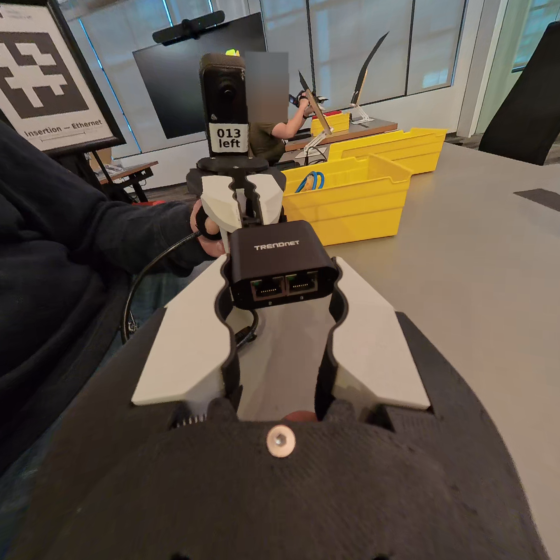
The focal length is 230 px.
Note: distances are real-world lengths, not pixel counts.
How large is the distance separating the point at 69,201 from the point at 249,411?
1.342ft

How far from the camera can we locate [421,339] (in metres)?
0.079

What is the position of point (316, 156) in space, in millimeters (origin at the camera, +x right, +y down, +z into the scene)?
(200, -683, 1302)

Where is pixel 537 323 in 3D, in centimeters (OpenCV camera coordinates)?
(24.4, 4.1, 22.3)

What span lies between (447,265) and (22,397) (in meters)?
0.521

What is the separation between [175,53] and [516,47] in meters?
4.731

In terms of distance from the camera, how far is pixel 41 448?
0.764ft

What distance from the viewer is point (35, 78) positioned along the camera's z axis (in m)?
0.562

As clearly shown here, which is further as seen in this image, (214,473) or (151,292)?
(151,292)

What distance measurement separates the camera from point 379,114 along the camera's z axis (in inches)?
166.09

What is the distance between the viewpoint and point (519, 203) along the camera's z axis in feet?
1.383

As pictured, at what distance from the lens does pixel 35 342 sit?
261 mm

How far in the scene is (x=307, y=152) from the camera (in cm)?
133.2

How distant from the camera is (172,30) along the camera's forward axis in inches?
108.13

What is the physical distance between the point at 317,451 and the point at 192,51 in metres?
4.204

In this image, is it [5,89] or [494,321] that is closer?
[494,321]

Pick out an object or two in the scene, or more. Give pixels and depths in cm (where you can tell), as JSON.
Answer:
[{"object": "cord", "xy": [132, 291]}, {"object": "grey table", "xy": [454, 272], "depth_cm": 30.3}, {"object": "small black switch", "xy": [277, 251], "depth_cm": 12.3}, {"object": "blue cable", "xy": [316, 180]}]

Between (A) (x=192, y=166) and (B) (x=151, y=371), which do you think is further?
(A) (x=192, y=166)
